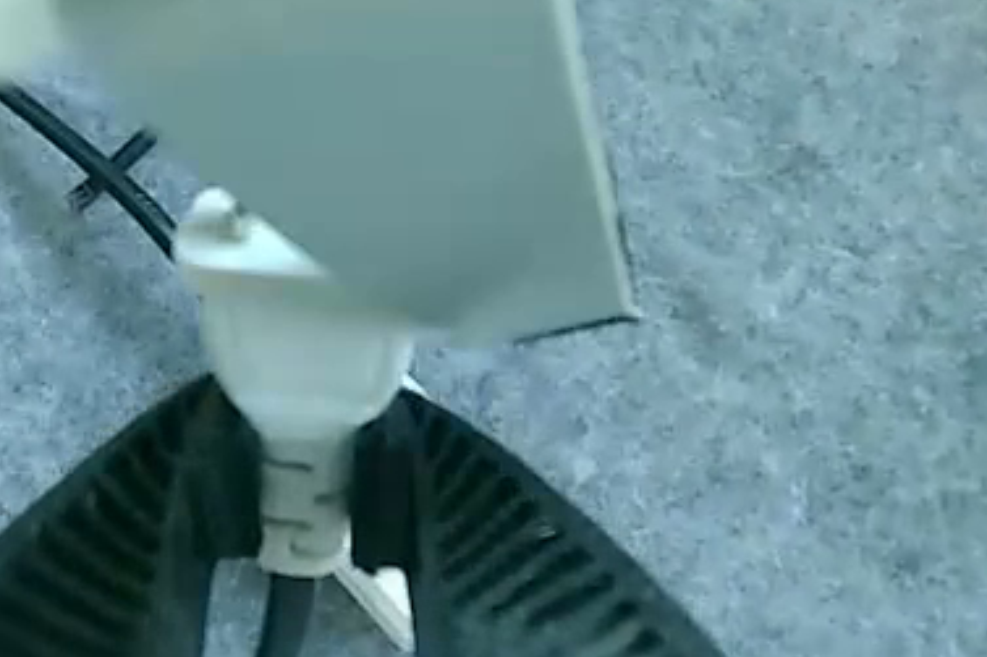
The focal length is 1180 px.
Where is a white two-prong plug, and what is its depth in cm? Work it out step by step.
Pixel: (291, 352)
Edges: (225, 394), (412, 342)
Span in pixels = sqrt((412 - 225)^2 + (394 - 342)^2) = 194 px
Physical span ≈ 1.9 cm
Distance from the camera = focal length * physical span / span in pixels = 1180 * 1.9 / 194 = 11.6 cm
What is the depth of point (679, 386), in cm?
21.7
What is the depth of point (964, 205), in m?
0.234
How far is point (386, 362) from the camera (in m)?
0.113
